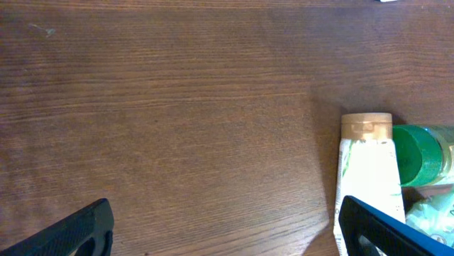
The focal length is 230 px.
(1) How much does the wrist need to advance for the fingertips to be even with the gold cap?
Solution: 0.143 m.
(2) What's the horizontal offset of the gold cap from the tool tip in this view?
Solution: Right by 0.142 m.
